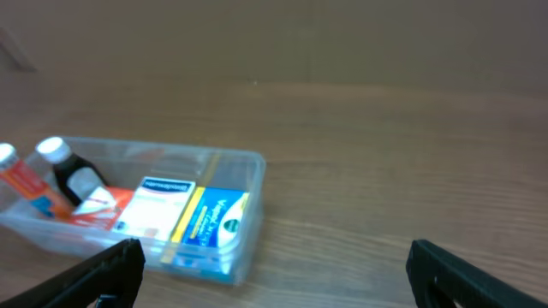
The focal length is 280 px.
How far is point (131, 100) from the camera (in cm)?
65.8
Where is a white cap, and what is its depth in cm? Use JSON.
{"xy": [54, 150], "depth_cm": 34.9}
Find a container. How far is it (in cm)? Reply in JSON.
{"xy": [221, 168], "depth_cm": 36.2}
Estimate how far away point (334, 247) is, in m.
0.340
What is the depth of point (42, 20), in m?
0.697
